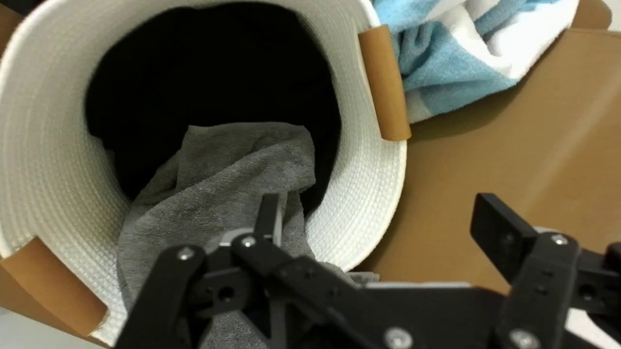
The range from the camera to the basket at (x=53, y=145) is 0.399 m.
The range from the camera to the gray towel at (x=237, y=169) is 0.455 m.
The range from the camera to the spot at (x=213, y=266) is 0.114 m.
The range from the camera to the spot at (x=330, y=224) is 0.488 m.
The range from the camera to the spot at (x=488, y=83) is 0.372 m.
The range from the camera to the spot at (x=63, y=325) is 0.371 m.
